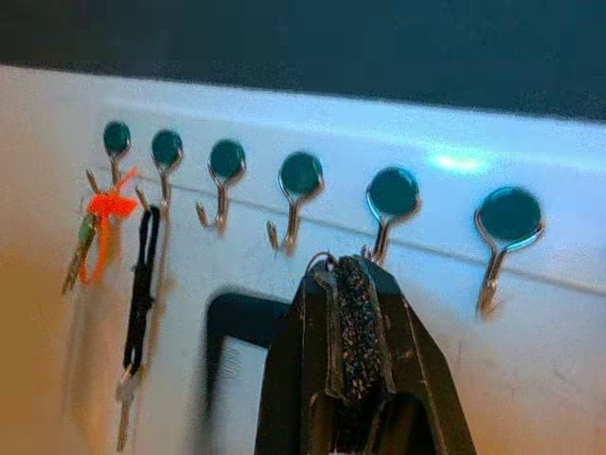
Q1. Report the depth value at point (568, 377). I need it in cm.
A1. 10.7

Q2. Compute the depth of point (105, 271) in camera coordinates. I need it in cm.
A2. 20.6

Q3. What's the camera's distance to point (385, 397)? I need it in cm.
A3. 6.7

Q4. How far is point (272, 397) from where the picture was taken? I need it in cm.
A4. 6.8

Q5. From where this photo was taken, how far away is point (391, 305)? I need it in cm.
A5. 8.1

